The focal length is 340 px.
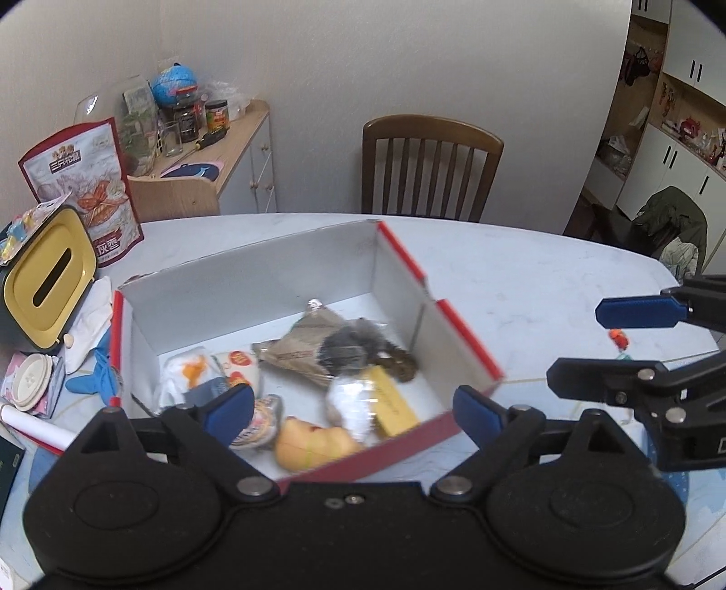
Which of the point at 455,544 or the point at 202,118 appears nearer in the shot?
the point at 455,544

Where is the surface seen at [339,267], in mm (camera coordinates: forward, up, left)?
(379, 48, 19)

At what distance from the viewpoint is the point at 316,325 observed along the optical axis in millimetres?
343

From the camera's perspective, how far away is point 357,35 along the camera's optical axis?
30.69 inches

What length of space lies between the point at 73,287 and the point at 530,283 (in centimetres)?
68.2

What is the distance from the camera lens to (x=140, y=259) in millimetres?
459

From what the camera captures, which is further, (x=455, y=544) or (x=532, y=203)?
(x=532, y=203)

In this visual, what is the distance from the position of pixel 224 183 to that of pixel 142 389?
0.45m

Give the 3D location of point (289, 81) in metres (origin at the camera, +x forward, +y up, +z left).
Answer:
(0.881, 0.726, 0.211)

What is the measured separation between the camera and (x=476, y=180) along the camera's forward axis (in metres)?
1.07

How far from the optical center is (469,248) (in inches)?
20.21

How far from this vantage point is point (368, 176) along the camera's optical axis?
102.8 cm

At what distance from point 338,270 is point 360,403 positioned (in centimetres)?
16.4

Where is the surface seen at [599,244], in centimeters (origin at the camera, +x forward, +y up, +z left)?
(57.0, 13.8, -51.2)

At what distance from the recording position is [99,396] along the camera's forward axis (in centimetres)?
30.1

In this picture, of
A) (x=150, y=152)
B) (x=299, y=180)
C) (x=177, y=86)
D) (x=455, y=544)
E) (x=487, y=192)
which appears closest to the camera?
(x=455, y=544)

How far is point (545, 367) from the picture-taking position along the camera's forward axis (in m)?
0.37

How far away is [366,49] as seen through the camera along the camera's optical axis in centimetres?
81.8

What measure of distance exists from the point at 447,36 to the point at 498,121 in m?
0.37

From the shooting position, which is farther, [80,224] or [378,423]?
[80,224]

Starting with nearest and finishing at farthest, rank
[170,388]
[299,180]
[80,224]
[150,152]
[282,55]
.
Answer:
[170,388] < [80,224] < [150,152] < [282,55] < [299,180]

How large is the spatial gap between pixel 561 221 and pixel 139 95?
5.458 ft

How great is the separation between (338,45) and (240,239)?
0.78 m
